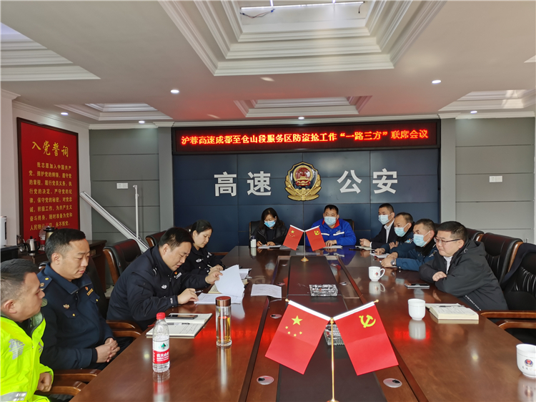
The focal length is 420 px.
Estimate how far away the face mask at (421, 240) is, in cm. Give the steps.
Endpoints: (413, 240), (429, 240)
Real size ~ 13.7 cm
Size in pixels = 429 - 413 = 16 px
Distance = focal length * real size / size in pixels = 420 * 13.7 / 16 = 359.6 cm
